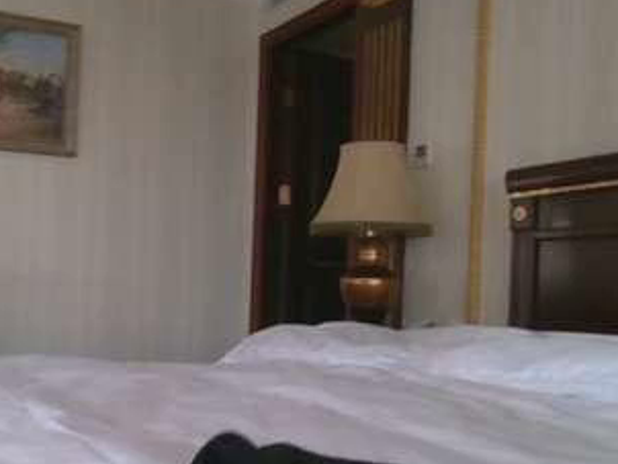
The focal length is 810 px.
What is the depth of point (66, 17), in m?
3.694
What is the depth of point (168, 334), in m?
3.965
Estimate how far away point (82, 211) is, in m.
3.761
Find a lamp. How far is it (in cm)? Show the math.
Pixel: (367, 205)
Endpoints: (344, 303), (401, 143)
Apparent size = √((401 − 344)² + (303 − 143)²) = 170 px
True size ≈ 59.5 cm
Distance = focal length × true size / apparent size = 810 × 59.5 / 170 = 283.5 cm
